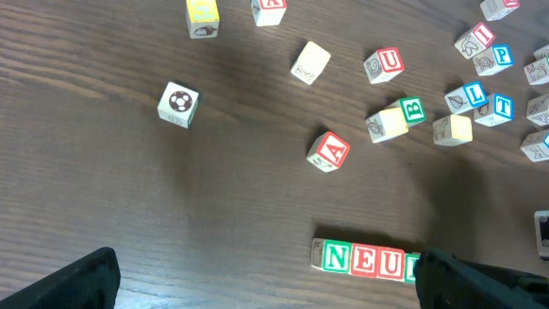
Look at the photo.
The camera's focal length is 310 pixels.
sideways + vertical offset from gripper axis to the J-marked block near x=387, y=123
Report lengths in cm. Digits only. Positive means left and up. [-13.6, -4.3]
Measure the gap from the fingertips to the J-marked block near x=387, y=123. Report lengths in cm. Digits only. 28.9
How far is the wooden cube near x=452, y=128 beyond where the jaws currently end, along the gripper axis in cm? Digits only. 26.9
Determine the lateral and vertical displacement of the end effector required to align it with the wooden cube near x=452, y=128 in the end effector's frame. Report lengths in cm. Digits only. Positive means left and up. [-22.3, -5.5]
